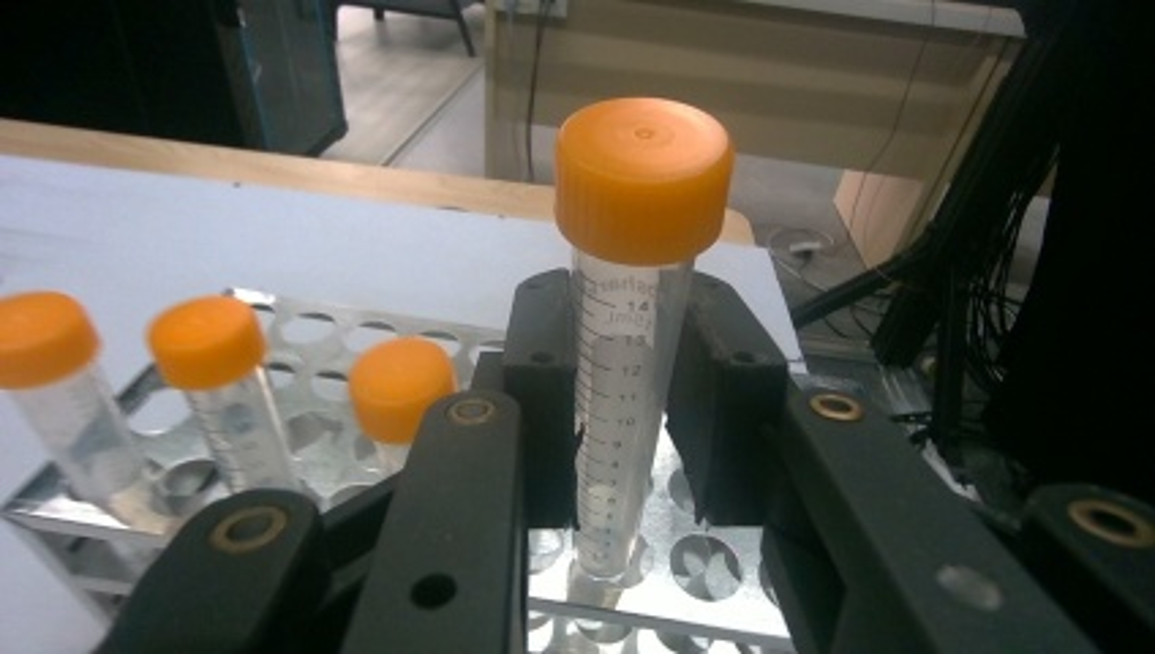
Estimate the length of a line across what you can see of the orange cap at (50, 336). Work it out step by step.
Actual size ≈ 2.0 cm
Endpoints: (50, 292), (50, 380)
Size in pixels = 380 − 292 = 88 px
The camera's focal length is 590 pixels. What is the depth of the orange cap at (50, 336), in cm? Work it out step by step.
Distance from the camera = focal length × actual size ÷ size in pixels = 590 × 2.0 ÷ 88 = 13.4 cm
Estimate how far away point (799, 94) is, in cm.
142.2
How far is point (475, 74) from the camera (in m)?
2.98
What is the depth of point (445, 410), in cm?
7.2
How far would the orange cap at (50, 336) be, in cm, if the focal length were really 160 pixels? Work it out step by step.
Distance from the camera = focal length × actual size ÷ size in pixels = 160 × 2.0 ÷ 88 = 3.6 cm
